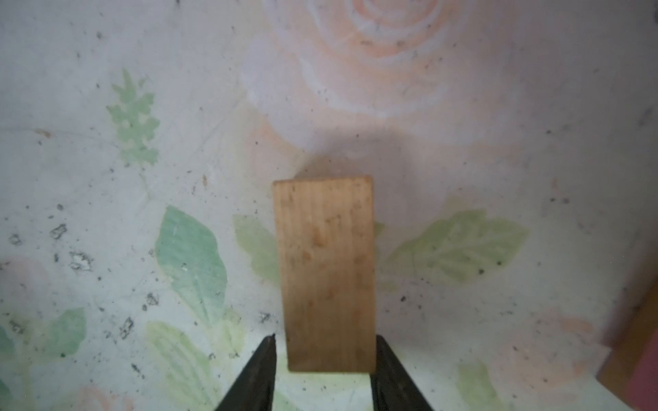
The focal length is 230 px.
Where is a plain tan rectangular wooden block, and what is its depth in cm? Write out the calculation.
Position in the image: (323, 210)
Edge pixels: (281, 278), (374, 274)
Apparent size = sqrt((374 - 281)**2 + (278 - 274)**2) = 93 px
Actual size ~ 2.8 cm
Distance from the camera = focal length * actual size / apparent size = 230 * 2.8 / 93 = 6.9 cm
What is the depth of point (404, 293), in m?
0.10
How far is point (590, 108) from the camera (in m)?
0.08
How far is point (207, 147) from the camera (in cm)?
9.5
